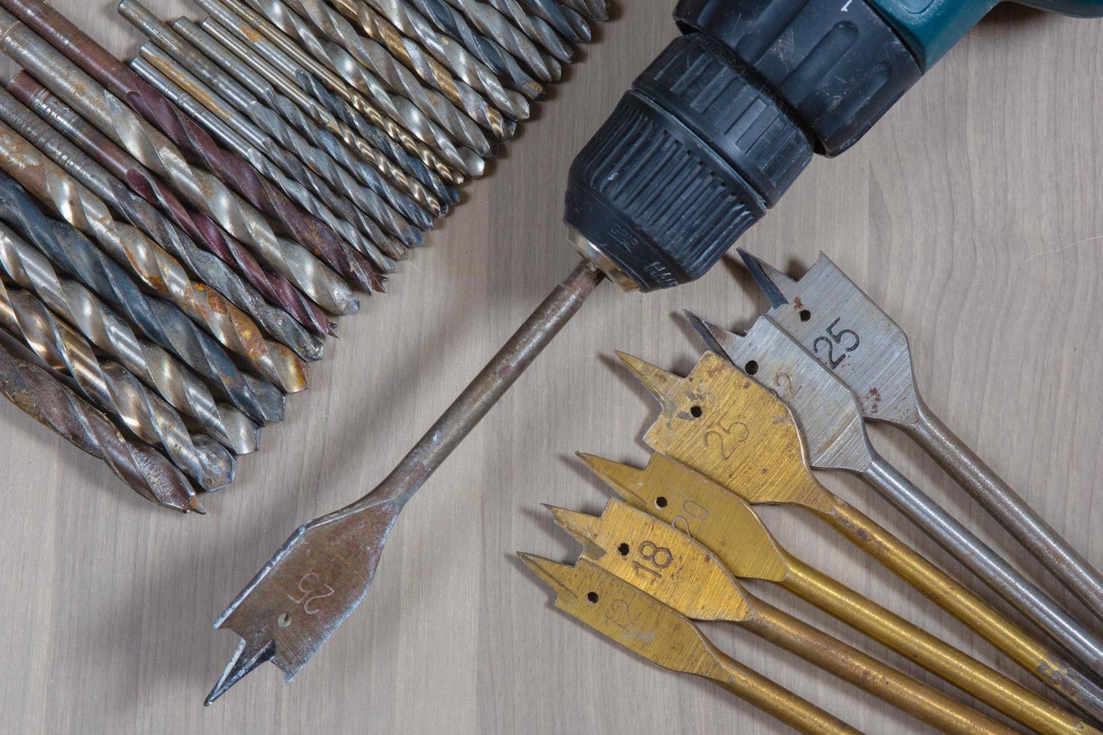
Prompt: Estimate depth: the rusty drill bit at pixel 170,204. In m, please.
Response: 0.356 m

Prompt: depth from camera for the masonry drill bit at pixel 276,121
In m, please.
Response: 0.360 m

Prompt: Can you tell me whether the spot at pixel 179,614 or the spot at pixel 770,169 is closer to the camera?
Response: the spot at pixel 770,169

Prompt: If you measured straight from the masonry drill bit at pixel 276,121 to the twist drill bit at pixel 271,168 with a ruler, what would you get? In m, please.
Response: 0.011 m

